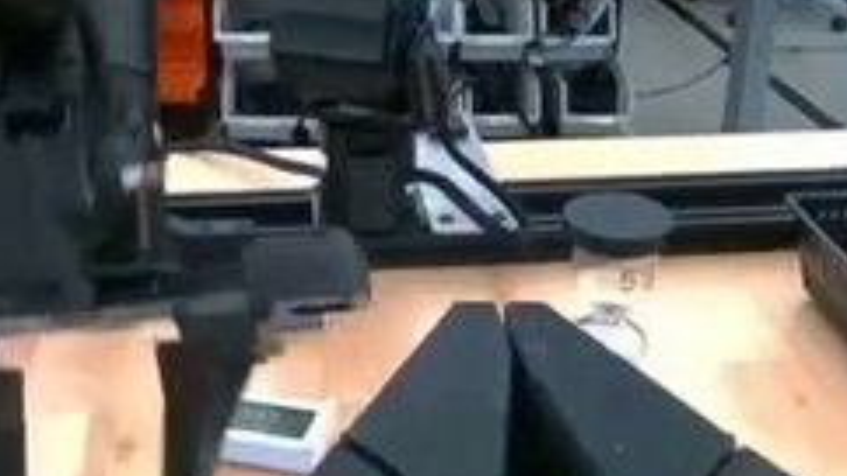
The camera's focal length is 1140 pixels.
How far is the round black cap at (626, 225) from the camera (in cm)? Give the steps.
True size ≈ 4.2 cm
Edges: (568, 225), (670, 225)
Apparent size = 670 - 568 = 102 px
Depth = focal length * true size / apparent size = 1140 * 4.2 / 102 = 46.9 cm
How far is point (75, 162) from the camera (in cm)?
29.9
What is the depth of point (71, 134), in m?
0.304
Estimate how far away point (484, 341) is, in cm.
9.5
